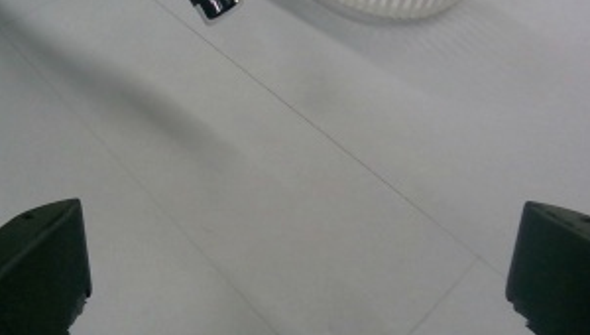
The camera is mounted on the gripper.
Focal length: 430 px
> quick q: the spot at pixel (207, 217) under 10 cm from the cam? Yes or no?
no
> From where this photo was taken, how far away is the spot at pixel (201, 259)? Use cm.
19.5 cm
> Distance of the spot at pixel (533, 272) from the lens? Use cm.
7.9 cm
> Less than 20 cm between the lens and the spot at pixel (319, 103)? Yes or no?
no
